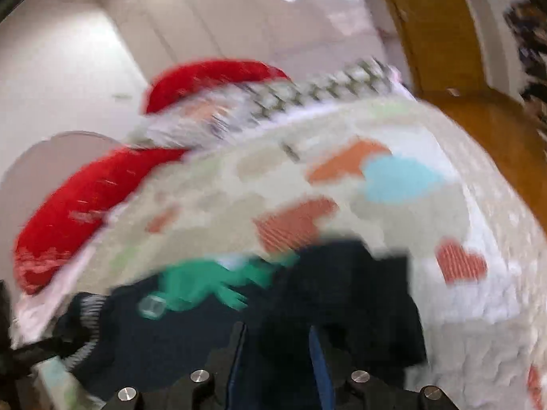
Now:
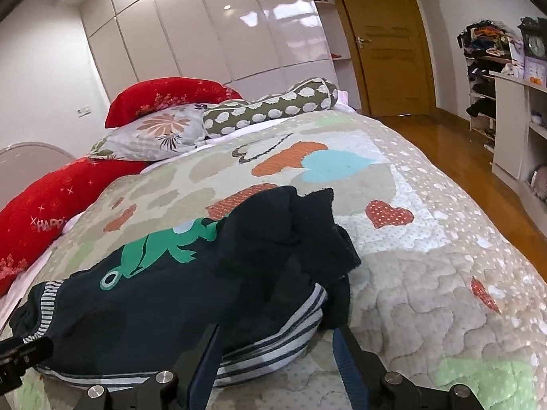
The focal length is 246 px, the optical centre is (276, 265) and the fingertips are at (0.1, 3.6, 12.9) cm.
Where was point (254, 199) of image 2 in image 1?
[317, 253]
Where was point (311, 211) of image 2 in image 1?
[381, 280]
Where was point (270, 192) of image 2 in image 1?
[336, 250]
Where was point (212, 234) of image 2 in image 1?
[263, 281]
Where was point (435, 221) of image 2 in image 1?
[508, 277]
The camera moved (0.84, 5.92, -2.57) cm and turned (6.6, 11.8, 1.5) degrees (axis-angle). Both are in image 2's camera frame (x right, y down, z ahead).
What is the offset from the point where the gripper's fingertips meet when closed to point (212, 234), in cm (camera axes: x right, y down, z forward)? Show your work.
Same point in image 1: (263, 281)
Lens distortion: small
Corrected for the turn = (263, 281) rotated by (-6.6, -11.8, -1.5) degrees = (211, 312)
Shift in y = 312 - 234 = 78 px
Pixels from centre = 312 - 265 = 47 px
Depth = (focal length * move down - pixels from centre * move ahead) / shift = (246 * 5.92 - 47 * (-2.57)) / 78 = (1456.32 - (-120.79)) / 78 = 1577.11 / 78 = 20.2 cm
Right of the camera = (x - centre x) * depth / focal length = (212 - 276) * 20.2 / 246 = -5.3 cm
Down from the camera = (y - centre y) * depth / focal length = (234 - 265) * 20.2 / 246 = -2.5 cm
Offset = (right, down, depth) - fingertips = (-5.3, -2.5, 20.2) - (0.1, 3.6, 12.9) = (-5.4, -6.1, 7.3) cm
Would closing now pinch that exact spot? no
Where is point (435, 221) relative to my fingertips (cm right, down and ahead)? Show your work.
Same point in image 1: (508, 277)
Lens distortion: too large to triangulate
Estimated depth ~ 17.9 cm
Right of the camera ~ 13.7 cm
Down from the camera ~ -3.8 cm
Offset = (right, down, depth) - fingertips = (13.7, -3.8, 17.9) - (0.1, 3.6, 12.9) = (13.6, -7.4, 5.0) cm
Would closing now pinch that exact spot? no
